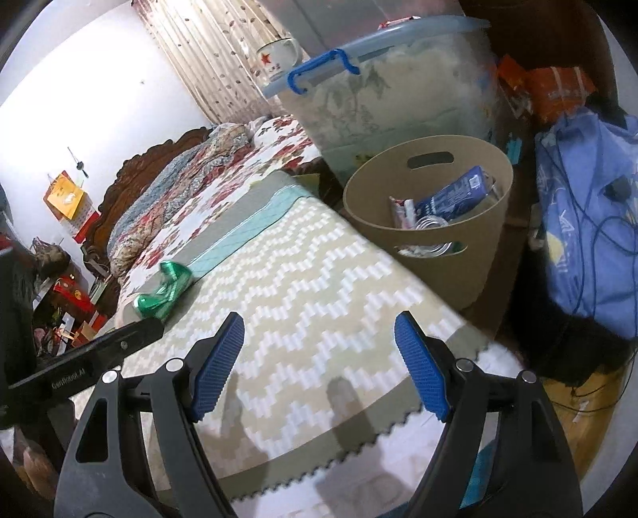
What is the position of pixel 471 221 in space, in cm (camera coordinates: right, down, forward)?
(13.2, -3.0, 18.4)

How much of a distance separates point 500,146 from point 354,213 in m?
0.476

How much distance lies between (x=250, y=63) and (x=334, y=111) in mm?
1332

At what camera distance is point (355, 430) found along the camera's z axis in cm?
11.1

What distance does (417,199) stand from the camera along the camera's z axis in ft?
1.202

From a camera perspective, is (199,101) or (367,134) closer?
(367,134)

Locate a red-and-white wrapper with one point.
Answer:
(400, 210)

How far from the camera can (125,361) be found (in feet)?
0.918

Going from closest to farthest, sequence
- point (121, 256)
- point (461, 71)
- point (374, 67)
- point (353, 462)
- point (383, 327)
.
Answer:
point (353, 462), point (383, 327), point (461, 71), point (374, 67), point (121, 256)

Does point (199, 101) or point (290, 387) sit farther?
point (199, 101)

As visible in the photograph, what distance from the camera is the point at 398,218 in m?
0.361

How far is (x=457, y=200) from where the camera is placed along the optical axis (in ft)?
0.815

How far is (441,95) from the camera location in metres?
0.275

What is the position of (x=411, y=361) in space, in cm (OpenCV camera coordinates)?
(3.9, 4.4, 9.2)

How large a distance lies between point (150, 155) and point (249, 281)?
2.383 metres

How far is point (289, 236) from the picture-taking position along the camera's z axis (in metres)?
0.293

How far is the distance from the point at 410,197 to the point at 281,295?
0.268 meters

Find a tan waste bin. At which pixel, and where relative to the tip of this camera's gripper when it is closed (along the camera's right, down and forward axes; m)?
(471, 238), offset (0.145, -0.053, 0.075)

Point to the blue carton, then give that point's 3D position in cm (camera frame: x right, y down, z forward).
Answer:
[455,197], at (16.0, -7.0, 25.2)

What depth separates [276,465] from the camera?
11.0 centimetres
